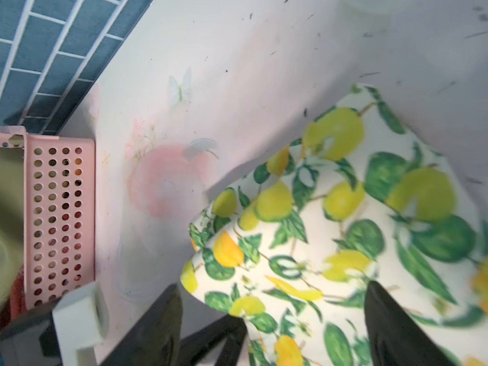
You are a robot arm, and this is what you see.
Q1. Using clock directions with 12 straight ahead, is the lemon-print skirt at (354,209) nearer 3 o'clock or 9 o'clock for someone in front of the camera facing it?
A1. 9 o'clock

Q2. If the image were rotated 180 degrees, which side would the pink perforated basket at (58,159) be on, left or right?
A2. right

